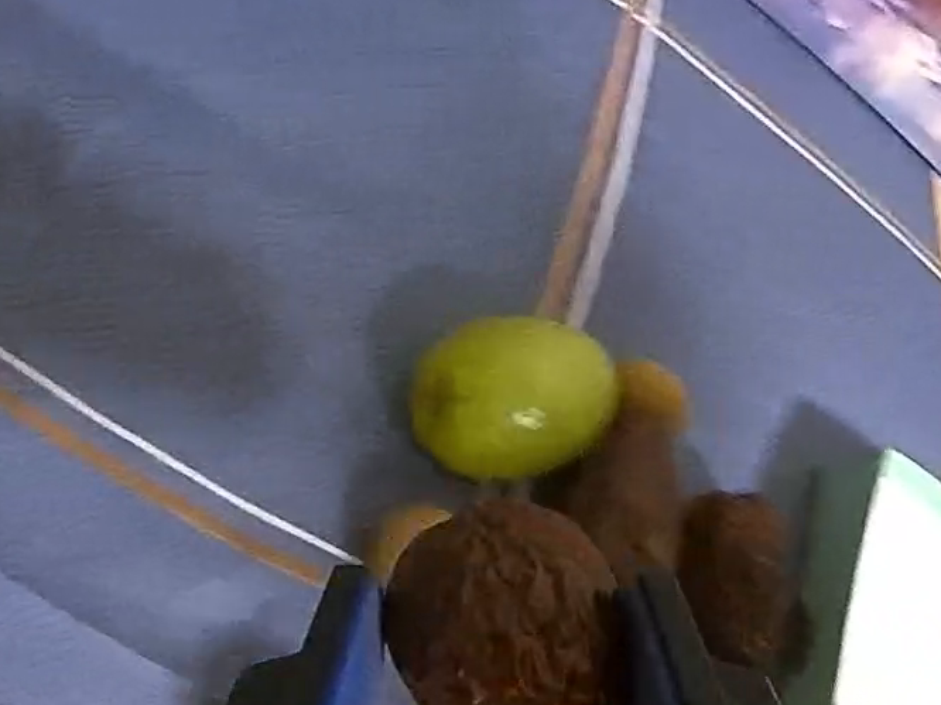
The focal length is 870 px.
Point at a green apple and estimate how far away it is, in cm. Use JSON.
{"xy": [513, 396], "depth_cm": 19.6}
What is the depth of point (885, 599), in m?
0.290
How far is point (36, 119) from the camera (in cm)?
18.2
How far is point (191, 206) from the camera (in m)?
0.199
